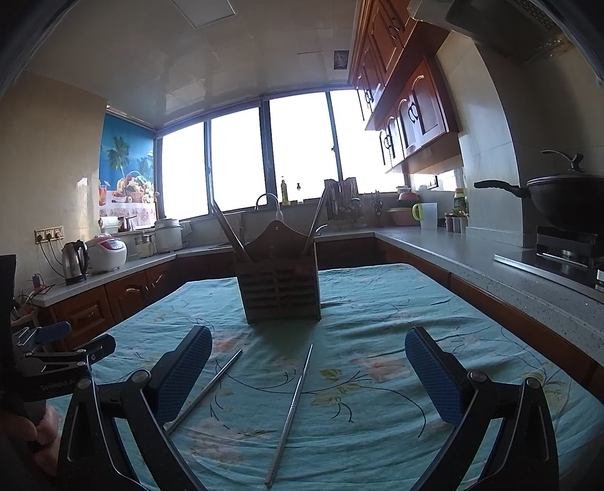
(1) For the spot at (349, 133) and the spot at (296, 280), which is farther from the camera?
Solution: spot at (349, 133)
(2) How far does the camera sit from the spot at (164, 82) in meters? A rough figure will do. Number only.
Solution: 1.3
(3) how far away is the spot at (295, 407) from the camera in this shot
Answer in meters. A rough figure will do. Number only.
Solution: 0.2
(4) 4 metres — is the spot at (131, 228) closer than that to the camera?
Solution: Yes
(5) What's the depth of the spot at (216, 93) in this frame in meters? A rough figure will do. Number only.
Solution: 1.7
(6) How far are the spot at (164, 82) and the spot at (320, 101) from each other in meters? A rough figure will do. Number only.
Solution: 1.5
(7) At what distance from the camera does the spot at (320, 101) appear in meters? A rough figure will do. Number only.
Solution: 1.9
